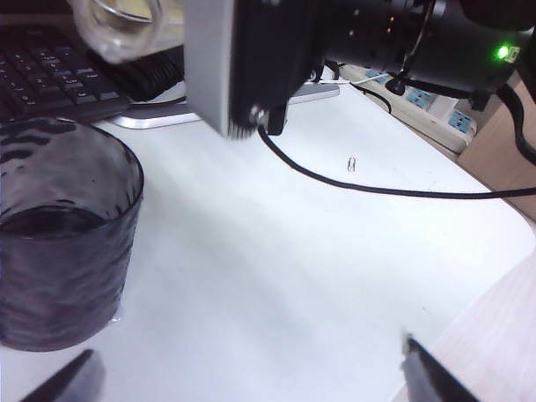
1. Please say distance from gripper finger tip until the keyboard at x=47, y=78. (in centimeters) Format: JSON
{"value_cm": 32.1}
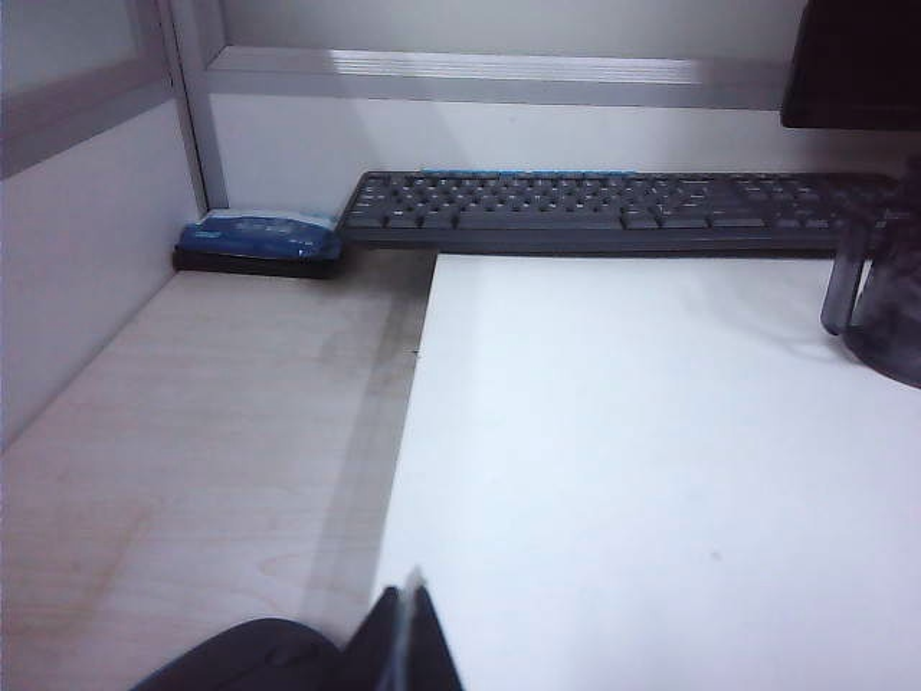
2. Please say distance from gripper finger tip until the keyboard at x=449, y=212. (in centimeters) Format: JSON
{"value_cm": 38.8}
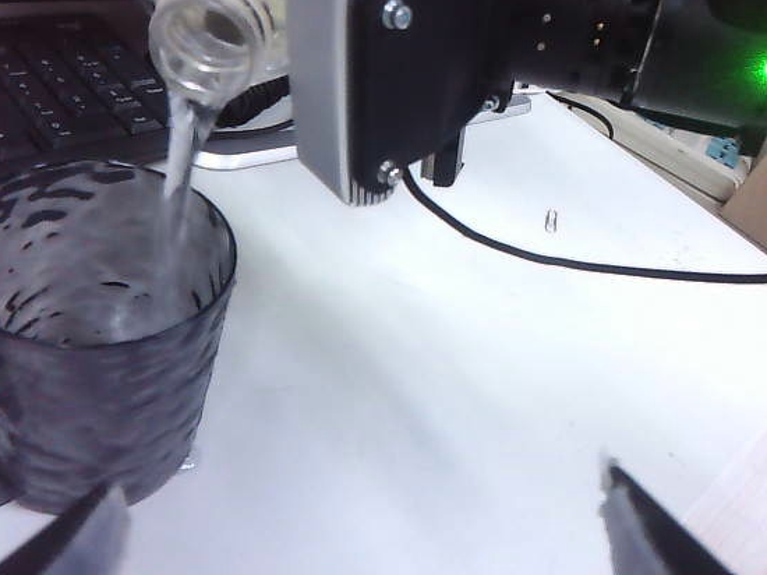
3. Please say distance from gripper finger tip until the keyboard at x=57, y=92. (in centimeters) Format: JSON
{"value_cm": 32.1}
